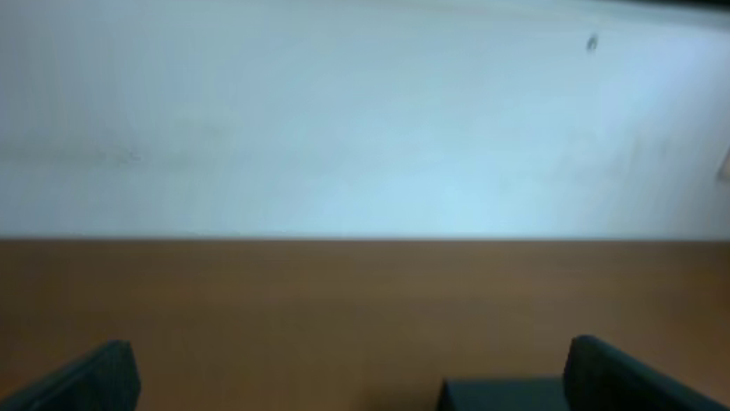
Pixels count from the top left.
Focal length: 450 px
From this vantage point, how far off is the spot at pixel 626,309 (cm)? Just the number.
65.5

Find the distance between the spot at pixel 452,150 and the camera. I need it in cm. Just the number.
69.8

Determine whether the spot at pixel 307,364 is positioned farther from the camera than the spot at pixel 345,189.
No

Checking: how far is the spot at pixel 307,364 from the spot at pixel 345,189 (cm)? Just the number.
28.4

Find the distance between the spot at pixel 559,406 and the camera. I need it in cm. Just the number.
37.9

